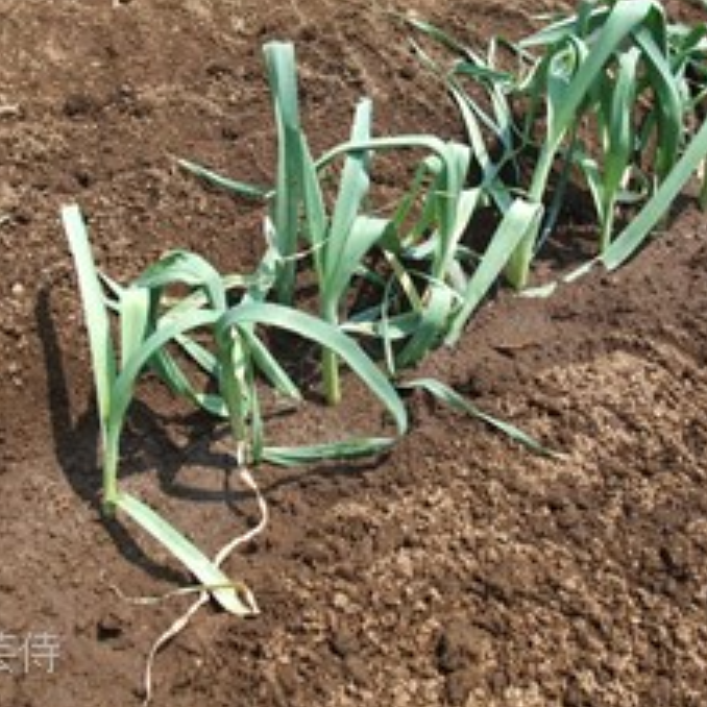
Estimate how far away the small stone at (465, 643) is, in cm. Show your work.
Edges: (436, 646), (488, 646)
Real size: about 7.1 cm
Apparent size = 488 - 436 = 52 px
Focal length: about 1260 px
Depth = focal length * real size / apparent size = 1260 * 7.1 / 52 = 172.0 cm
